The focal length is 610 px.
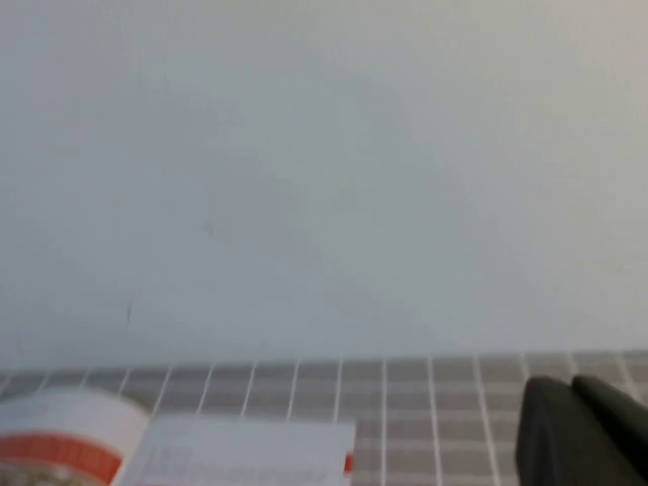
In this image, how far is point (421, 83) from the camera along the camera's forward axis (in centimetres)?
48.6

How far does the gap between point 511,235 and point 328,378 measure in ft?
0.806

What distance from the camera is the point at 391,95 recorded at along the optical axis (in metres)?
0.493

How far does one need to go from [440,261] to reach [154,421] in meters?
0.330

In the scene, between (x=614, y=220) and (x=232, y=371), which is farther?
(x=232, y=371)

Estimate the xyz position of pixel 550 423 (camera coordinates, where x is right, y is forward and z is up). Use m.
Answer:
(0.036, 0.097, -0.026)

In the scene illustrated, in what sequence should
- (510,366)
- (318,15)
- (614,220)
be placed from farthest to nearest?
1. (510,366)
2. (614,220)
3. (318,15)

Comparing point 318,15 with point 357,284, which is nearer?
point 318,15

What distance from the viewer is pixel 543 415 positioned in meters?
0.102

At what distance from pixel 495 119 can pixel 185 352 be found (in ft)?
1.359

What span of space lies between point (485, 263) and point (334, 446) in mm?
224

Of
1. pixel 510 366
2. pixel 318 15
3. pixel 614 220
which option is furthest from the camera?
pixel 510 366

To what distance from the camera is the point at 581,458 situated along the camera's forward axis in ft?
0.280

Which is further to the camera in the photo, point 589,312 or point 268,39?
point 589,312

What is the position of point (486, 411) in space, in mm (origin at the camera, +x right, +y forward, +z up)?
(160, 601, -151)

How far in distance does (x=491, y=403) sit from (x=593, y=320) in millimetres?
133

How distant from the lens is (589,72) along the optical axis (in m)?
0.472

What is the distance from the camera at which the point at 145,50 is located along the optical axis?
0.490 metres

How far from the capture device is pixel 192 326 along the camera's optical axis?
26.24 inches

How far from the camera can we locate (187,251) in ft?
1.985

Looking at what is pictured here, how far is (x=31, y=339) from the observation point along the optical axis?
0.699 metres

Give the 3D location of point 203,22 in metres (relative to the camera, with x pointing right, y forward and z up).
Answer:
(-0.091, 0.474, 0.179)

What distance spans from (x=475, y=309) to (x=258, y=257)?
224mm
